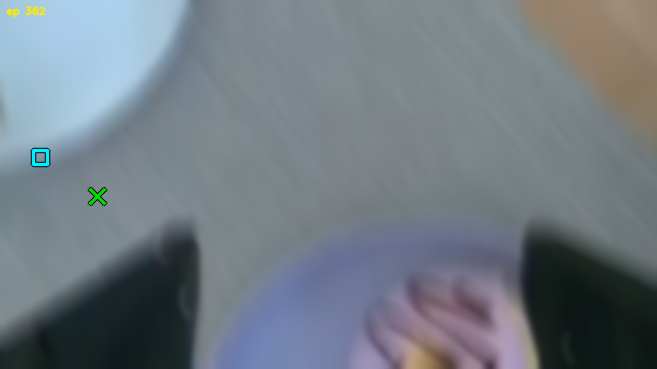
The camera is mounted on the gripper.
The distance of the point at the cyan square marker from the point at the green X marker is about 3.6 cm.
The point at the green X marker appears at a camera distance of 34.6 cm.
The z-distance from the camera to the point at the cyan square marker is 35.0 cm.
